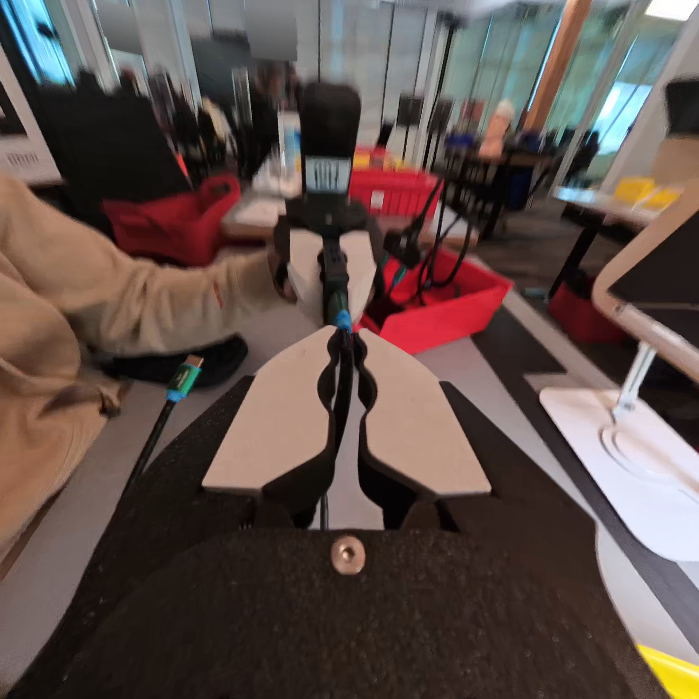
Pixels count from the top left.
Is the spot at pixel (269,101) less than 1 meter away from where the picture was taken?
no
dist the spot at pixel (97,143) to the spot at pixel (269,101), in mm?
2352 millimeters
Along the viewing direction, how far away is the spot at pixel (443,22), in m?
3.360 meters
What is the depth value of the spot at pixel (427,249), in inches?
34.4 inches
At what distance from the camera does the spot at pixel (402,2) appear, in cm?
472.5 centimeters
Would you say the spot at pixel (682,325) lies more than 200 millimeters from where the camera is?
yes
